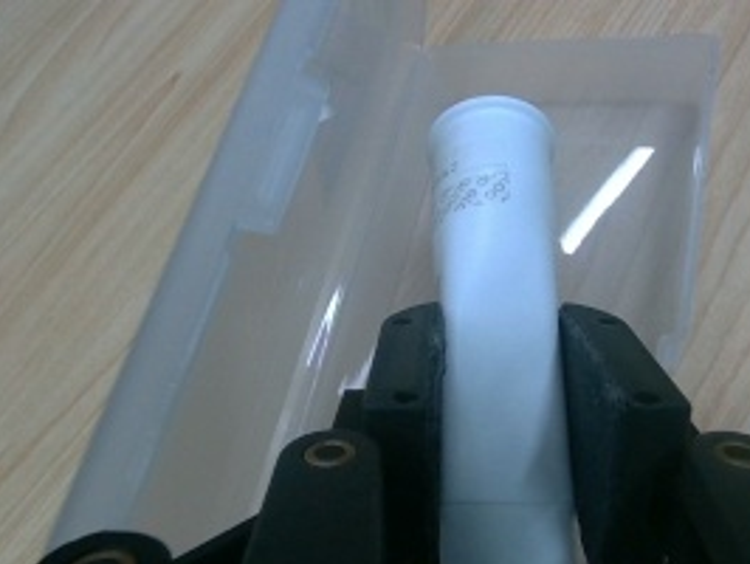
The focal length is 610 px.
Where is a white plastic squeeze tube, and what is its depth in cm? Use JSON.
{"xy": [506, 548], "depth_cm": 8.8}
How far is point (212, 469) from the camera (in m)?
0.151
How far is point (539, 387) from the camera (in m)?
0.096
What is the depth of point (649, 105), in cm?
15.7
